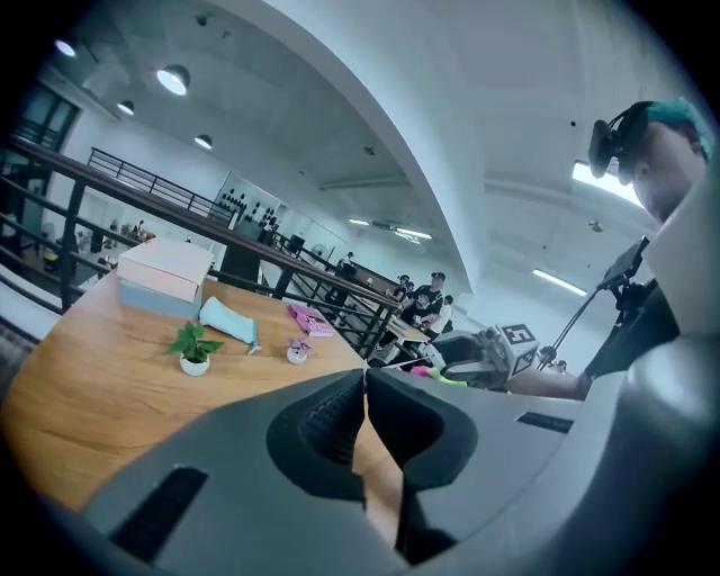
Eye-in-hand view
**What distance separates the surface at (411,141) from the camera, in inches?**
It's about 41.2 inches away.

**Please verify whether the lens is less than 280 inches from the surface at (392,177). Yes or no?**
yes

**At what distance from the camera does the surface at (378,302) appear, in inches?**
Maybe 66.0 inches.

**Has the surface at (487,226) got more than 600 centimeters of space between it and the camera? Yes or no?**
no

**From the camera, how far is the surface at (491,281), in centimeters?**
It's roughly 412.6 centimeters from the lens.

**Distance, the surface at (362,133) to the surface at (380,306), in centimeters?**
Best guess: 312.8 centimeters.

